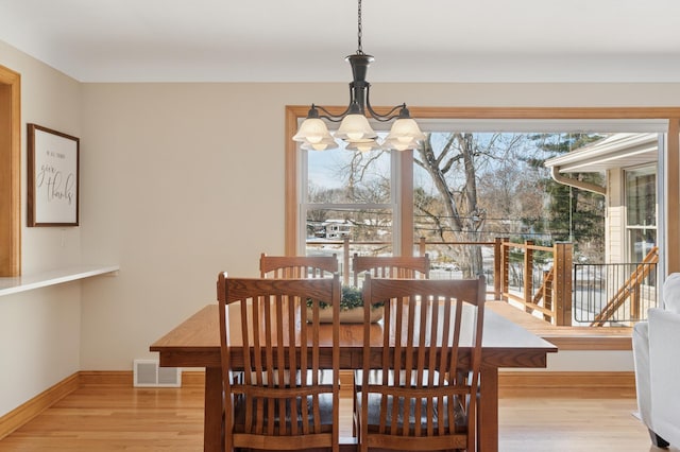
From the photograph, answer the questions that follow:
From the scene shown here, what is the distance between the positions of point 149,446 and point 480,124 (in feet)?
9.99

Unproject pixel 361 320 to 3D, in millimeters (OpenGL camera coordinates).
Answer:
(98, -426, -2340)

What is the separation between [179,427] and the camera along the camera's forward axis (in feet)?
10.2

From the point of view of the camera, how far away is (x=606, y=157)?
3842 millimetres

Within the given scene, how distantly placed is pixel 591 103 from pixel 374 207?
176 centimetres

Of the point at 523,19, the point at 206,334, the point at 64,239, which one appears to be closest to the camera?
the point at 206,334

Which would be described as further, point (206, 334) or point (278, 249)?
point (278, 249)

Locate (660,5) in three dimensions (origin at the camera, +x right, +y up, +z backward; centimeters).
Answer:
(175, 120, -285)

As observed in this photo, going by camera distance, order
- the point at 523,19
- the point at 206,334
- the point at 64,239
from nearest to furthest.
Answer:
1. the point at 206,334
2. the point at 523,19
3. the point at 64,239

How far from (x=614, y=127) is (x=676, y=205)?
72 centimetres

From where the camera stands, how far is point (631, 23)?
10.2 ft

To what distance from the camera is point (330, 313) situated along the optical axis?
231cm

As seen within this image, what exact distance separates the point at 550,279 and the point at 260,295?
290cm

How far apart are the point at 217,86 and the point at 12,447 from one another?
8.50 ft

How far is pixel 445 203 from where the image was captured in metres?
3.95

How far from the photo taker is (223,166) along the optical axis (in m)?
3.82

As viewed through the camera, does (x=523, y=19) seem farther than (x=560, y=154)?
No

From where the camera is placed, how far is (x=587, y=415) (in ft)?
10.9

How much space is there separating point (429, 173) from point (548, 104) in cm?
99

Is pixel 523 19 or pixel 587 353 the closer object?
pixel 523 19

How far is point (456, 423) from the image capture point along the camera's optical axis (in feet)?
6.21

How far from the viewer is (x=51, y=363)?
11.4 ft

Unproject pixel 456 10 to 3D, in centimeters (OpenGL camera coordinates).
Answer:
(65, 120, -291)
